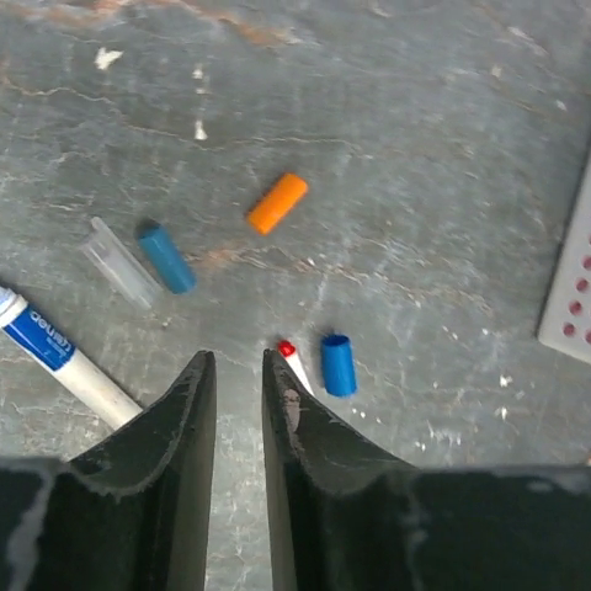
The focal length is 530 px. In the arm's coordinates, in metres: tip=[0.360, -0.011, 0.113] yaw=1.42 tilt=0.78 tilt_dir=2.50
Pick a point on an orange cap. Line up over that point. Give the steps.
Orange cap: pixel (288, 190)
Where the gripper would land: (149, 298)
Error right in the image ~ 0.067 m
Error up in the image ~ 0.046 m
Image right, in the arm's axes = (cos(yaw), sin(yaw)) = (cos(1.42), sin(1.42)) = (0.150, 0.989)
Image up, in the arm's axes = (-sin(yaw), cos(yaw)) = (-0.989, 0.150)
Move = error right * image right + error up * image up = 0.067 * (0.150, 0.989) + 0.046 * (-0.989, 0.150) = (-0.035, 0.073) m
New position = tip + move = (0.360, -0.011) + (-0.035, 0.073) = (0.325, 0.062) m
Length of the move = sqrt((-0.035)**2 + 0.073**2) = 0.081 m
Lined up to begin with (within 0.02 m)? 0.081 >= 0.02, so no
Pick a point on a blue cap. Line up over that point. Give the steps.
Blue cap: pixel (339, 372)
Where the gripper would land: (149, 298)
Error right in the image ~ 0.098 m
Error up in the image ~ -0.049 m
Image right, in the arm's axes = (cos(yaw), sin(yaw)) = (cos(1.42), sin(1.42)) = (0.150, 0.989)
Image up, in the arm's axes = (-sin(yaw), cos(yaw)) = (-0.989, 0.150)
Move = error right * image right + error up * image up = 0.098 * (0.150, 0.989) + (-0.049) * (-0.989, 0.150) = (0.063, 0.090) m
New position = tip + move = (0.360, -0.011) + (0.063, 0.090) = (0.423, 0.079) m
Length of the move = sqrt(0.063**2 + 0.090**2) = 0.110 m
Lined up to begin with (within 0.02 m)? 0.110 >= 0.02, so no
